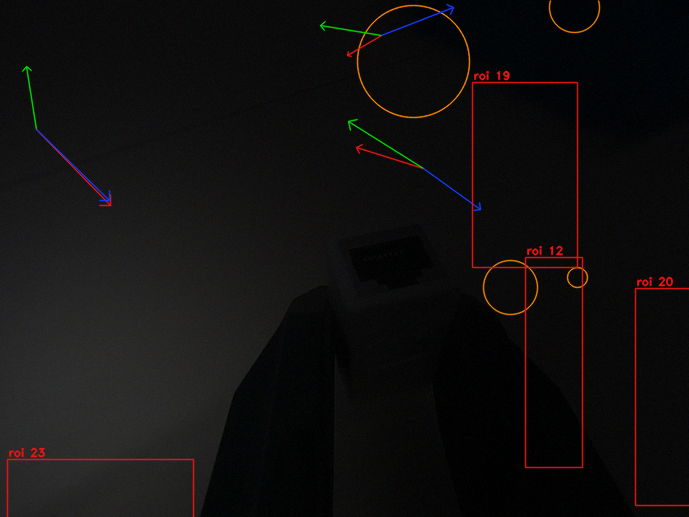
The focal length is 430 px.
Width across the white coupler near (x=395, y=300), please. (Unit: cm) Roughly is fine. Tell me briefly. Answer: 2 centimetres, roughly.
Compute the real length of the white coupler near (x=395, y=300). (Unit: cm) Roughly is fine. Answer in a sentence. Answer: It's 3 centimetres long.
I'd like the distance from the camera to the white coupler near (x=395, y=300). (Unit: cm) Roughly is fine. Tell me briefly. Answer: Roughly 7 centimetres.
